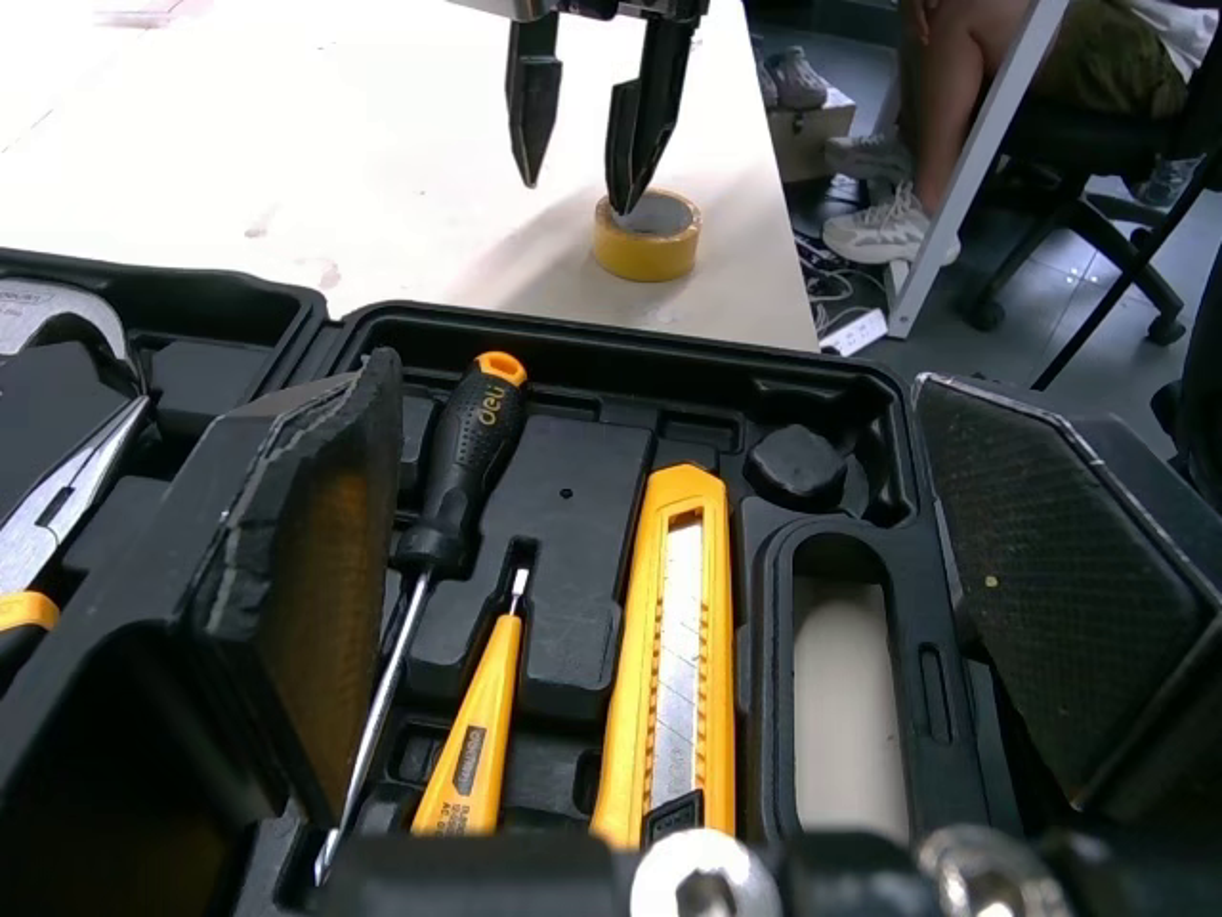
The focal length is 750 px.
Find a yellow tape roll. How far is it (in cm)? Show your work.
Location: (646, 247)
Opposite edges: (594, 236), (697, 236)
Size in pixels = 697 - 594 = 103 px
Actual size ≈ 4.5 cm
Distance from the camera = focal length × actual size / size in pixels = 750 × 4.5 / 103 = 32.8 cm
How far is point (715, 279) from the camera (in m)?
0.337
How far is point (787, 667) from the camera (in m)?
0.176
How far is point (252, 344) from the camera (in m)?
0.257
